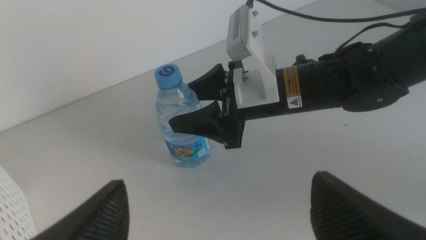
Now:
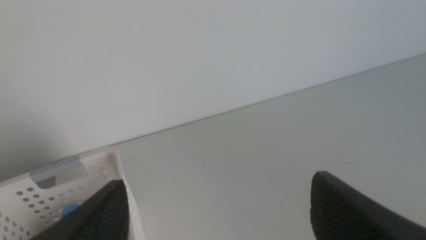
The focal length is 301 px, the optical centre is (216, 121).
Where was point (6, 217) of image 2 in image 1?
out of view
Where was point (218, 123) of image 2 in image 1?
[113, 96]
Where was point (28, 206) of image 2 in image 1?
out of view
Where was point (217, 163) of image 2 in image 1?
[113, 134]
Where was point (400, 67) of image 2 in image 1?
[285, 19]
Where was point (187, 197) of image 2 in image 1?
[80, 174]
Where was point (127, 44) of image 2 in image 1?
out of view
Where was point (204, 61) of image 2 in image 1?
[77, 23]
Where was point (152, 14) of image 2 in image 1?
out of view
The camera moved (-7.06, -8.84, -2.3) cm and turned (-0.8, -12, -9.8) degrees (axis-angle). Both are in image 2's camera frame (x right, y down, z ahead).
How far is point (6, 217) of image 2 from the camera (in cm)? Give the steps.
Match in image 1: out of view, so can't triangulate
Depth by eye ≈ 43.0 cm
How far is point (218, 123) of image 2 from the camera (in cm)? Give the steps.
Match in image 1: (113, 96)
Lens distortion: small
Corrected for the turn = (113, 96) rotated by (0.8, 12, 9.8) degrees = (185, 82)
Shift in y = 82 - 123 = -41 px
Pixels from centre = 82 - 121 = -39 px
Depth = (focal length · move down - pixels from centre · move ahead) / shift = (301 · (-8.84) - (-39) · (-2.3)) / (-41) = (-2660.84 - 89.7) / (-41) = -2750.54 / (-41) = 67.1 cm
